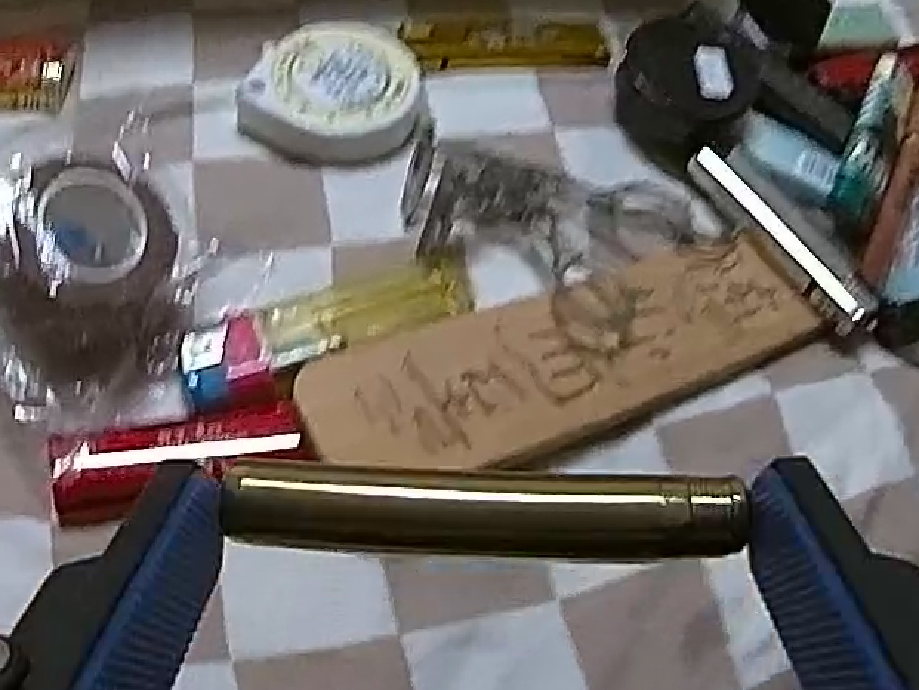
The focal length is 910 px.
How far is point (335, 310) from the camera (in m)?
0.239
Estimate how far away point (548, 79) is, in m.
0.322
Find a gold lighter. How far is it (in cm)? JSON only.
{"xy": [483, 498], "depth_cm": 11.6}
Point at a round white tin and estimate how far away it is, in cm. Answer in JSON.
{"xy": [339, 98], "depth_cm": 27.8}
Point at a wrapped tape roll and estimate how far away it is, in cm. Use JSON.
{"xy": [88, 246], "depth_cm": 20.9}
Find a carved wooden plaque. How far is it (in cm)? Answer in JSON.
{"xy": [561, 372], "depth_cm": 23.5}
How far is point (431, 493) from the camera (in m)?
0.116
